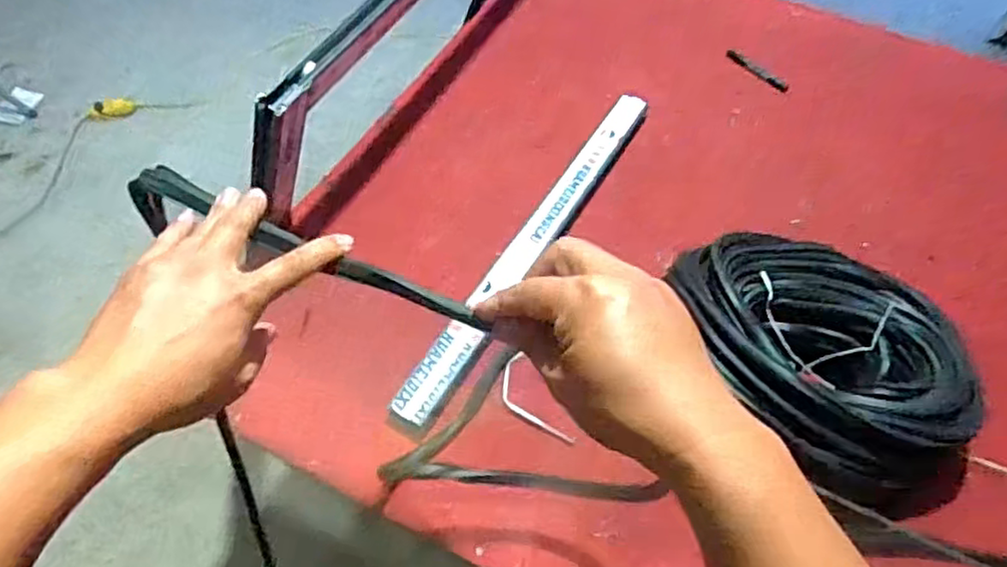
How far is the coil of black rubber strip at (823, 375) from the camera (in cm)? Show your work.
Endpoints: (721, 234), (956, 497)
Real span ~ 42.6 cm
Apparent span = sqrt((956 - 721)**2 + (497 - 234)**2) = 353 px
Focal length ~ 680 px
Distance = focal length * real span / apparent span = 680 * 42.6 / 353 = 82.1 cm
